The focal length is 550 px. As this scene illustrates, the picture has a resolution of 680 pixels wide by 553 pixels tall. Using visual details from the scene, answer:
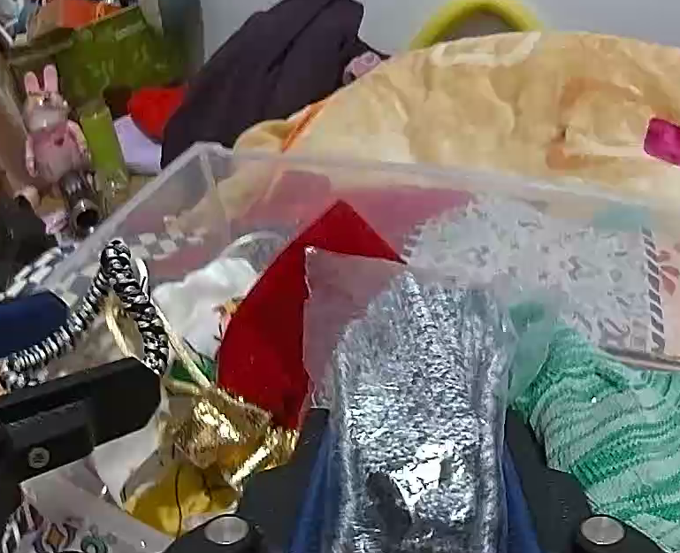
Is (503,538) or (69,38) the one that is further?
(69,38)

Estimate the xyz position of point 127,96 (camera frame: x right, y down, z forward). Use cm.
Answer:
(-49.4, -40.9, 114.4)

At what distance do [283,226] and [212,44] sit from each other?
1676 millimetres

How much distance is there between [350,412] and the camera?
0.354 feet

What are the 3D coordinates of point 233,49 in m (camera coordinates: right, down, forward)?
(-0.186, -0.376, 0.849)

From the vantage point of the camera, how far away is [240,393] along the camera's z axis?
146 mm

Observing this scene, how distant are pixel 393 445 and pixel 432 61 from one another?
2.340ft

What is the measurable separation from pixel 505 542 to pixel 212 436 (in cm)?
8.5

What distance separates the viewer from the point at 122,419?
123 mm

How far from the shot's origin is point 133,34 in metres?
1.442

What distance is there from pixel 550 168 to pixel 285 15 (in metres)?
0.553

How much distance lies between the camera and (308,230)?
163mm

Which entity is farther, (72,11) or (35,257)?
(72,11)

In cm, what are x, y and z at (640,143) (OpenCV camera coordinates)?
(33.8, -15.6, 54.4)

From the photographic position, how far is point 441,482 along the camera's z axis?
0.091 m

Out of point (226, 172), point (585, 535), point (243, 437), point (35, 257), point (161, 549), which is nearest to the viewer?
point (585, 535)

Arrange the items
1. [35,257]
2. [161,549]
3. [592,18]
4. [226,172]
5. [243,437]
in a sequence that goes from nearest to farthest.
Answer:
[161,549], [243,437], [226,172], [35,257], [592,18]

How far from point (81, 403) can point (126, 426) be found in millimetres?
16

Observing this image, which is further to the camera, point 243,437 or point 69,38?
point 69,38

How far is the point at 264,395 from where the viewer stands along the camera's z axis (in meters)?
0.145

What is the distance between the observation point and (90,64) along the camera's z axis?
4.393 ft

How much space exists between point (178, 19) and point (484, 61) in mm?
1214

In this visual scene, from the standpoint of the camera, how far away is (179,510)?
0.136 m
